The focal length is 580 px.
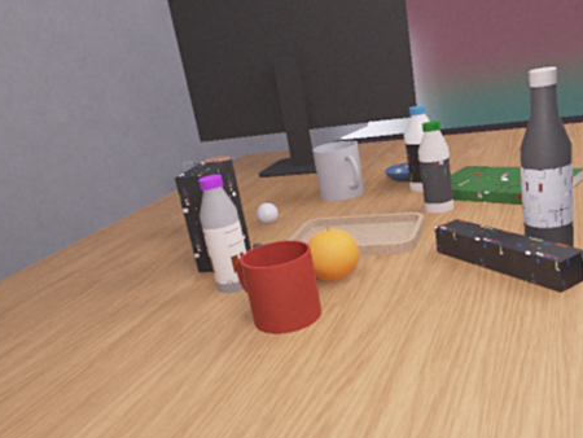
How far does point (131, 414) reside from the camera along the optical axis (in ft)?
1.867

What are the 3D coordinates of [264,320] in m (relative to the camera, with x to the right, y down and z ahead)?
(-0.031, 0.119, 0.673)

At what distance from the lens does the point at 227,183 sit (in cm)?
90.4

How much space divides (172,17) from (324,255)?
1.012 m

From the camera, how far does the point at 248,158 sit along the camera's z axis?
69.80 inches

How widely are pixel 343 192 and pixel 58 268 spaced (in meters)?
0.561

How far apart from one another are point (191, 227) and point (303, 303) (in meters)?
0.290

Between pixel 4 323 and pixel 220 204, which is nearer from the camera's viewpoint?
pixel 220 204

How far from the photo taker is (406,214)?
0.952 m

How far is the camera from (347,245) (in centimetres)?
76.0

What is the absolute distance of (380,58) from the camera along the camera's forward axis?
1347mm

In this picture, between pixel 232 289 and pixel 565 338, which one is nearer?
pixel 565 338

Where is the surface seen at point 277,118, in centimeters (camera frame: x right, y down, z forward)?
(-3.5, -25.9, 149.7)

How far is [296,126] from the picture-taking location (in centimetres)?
145.6

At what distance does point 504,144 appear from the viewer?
1.354 metres

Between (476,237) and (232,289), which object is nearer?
(476,237)

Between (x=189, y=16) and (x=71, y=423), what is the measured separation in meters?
1.171
